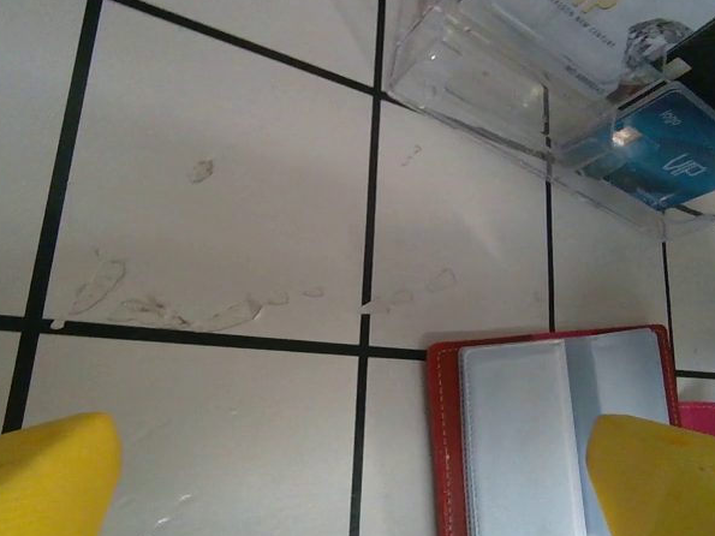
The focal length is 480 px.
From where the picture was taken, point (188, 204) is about 14.3 cm away.
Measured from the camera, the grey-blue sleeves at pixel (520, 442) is 18.4 cm away.
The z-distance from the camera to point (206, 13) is 15.5 cm.
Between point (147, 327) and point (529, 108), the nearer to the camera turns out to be point (147, 327).
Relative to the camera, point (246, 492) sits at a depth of 14.0 cm.
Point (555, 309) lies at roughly 22.1 cm from the camera.
